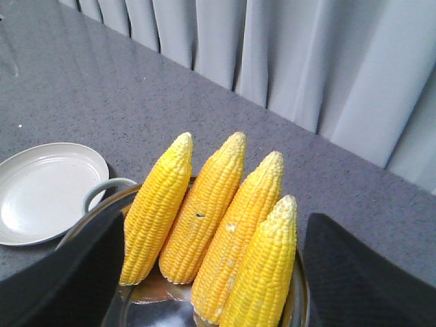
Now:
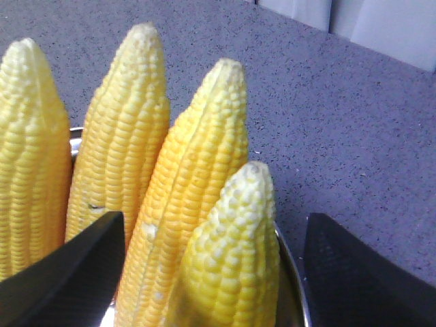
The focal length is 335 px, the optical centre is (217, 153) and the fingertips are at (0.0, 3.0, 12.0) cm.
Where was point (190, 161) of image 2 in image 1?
[257, 194]
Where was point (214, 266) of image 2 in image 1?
[271, 235]
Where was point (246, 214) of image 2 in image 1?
[286, 214]
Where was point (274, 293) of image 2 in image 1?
[293, 255]
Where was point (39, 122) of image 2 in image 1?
[184, 169]
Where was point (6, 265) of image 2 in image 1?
[141, 245]
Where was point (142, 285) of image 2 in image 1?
[222, 257]
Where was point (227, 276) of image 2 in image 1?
[277, 240]
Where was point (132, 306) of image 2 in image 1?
[214, 270]
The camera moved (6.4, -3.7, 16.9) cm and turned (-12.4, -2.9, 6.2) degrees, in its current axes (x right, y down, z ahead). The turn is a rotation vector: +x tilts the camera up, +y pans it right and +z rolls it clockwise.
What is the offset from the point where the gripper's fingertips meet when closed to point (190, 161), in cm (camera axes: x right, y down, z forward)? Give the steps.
Same point in image 1: (257, 194)
Lens distortion: small
Without the rotation = (257, 194) rotated by (12.4, 2.9, -6.2) degrees = (275, 116)
Disparity in x = 275 - 190 = 85 px
Pixels from centre = 275 - 217 = 58 px
Depth = (focal length * move right - pixels from centre * move ahead) / disparity = (335 * 6.4 - 58 * 16.9) / 85 = (2144 - 980.2) / 85 = 1163.8 / 85 = 13.7 cm
Right of the camera = (x - centre x) * depth / focal length = (190 - 217) * 13.7 / 335 = -1.1 cm
Down from the camera = (y - centre y) * depth / focal length = (161 - 153) * 13.7 / 335 = 0.3 cm
From the fingertips = (right, down, depth) - fingertips = (-1.1, 0.3, 13.7) - (0.0, 3.0, 12.0) = (-1.1, -2.7, 1.7) cm
Between the fingers? no
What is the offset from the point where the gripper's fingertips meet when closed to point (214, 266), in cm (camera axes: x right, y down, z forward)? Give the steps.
Same point in image 1: (271, 235)
Lens distortion: small
Without the rotation = (271, 235) rotated by (12.4, 2.9, -6.2) degrees = (291, 154)
Disparity in y = 154 - 266 = -112 px
Pixels from centre = 154 - 153 = 1 px
Depth = (focal length * move down - pixels from centre * move ahead) / disparity = (335 * (-3.7) - 1 * 16.9) / (-112) = (-1239.5 - 16.9) / (-112) = -1256.4 / (-112) = 11.2 cm
Right of the camera = (x - centre x) * depth / focal length = (214 - 217) * 11.2 / 335 = -0.1 cm
Down from the camera = (y - centre y) * depth / focal length = (266 - 153) * 11.2 / 335 = 3.8 cm
From the fingertips = (right, down, depth) - fingertips = (-0.1, 3.8, 11.2) - (0.0, 3.0, 12.0) = (-0.1, 0.8, -0.8) cm
Between the fingers? yes
